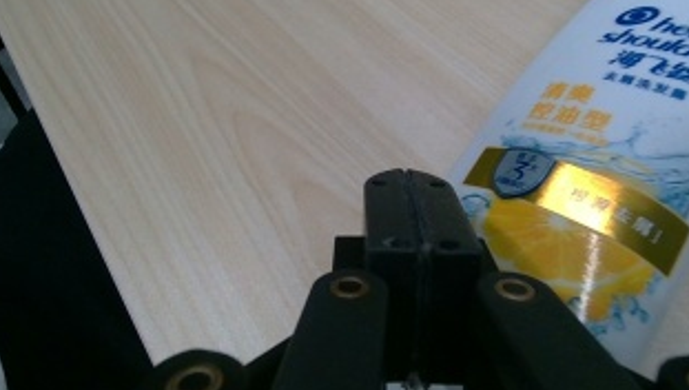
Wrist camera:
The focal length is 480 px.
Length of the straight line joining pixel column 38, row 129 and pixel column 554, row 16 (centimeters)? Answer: 27.5 centimeters.
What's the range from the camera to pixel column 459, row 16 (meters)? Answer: 0.185 meters.
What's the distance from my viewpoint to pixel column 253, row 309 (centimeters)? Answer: 15.4 centimeters.
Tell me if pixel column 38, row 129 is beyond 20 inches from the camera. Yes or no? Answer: No.
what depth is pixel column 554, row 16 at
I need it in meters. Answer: 0.175 meters.
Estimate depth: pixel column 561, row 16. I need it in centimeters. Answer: 17.4 centimeters.
